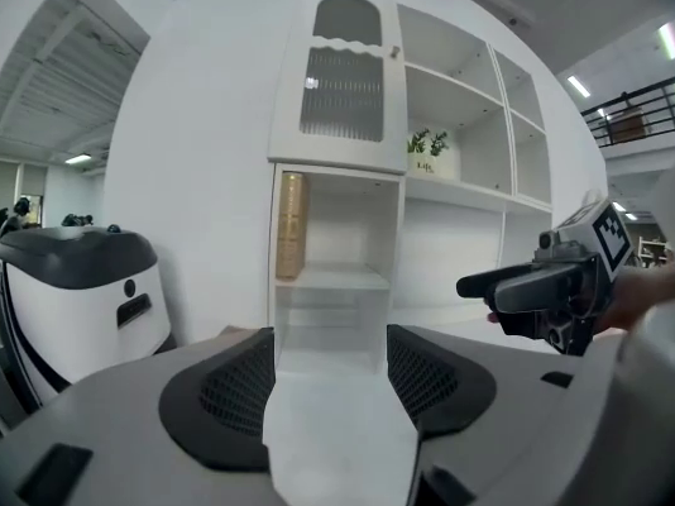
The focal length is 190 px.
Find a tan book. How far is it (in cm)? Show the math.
Pixel: (292, 225)
Endpoints: (288, 280), (296, 172)
Size in pixels = sqrt((296 - 288)**2 + (280 - 172)**2) = 108 px
True size ~ 22.6 cm
Distance = focal length * true size / size in pixels = 190 * 22.6 / 108 = 39.8 cm
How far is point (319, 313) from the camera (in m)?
0.65
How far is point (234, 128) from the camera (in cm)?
66.2
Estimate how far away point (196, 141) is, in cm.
65.8
